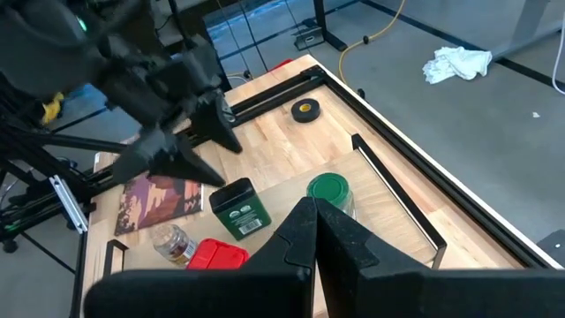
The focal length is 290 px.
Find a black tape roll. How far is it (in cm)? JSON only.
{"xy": [305, 109], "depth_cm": 76.3}
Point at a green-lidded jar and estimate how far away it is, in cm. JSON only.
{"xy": [328, 185], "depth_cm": 30.1}
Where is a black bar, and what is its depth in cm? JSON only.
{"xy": [359, 145], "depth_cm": 45.2}
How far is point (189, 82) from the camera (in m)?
0.278
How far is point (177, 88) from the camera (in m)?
0.284
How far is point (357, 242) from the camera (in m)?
0.069
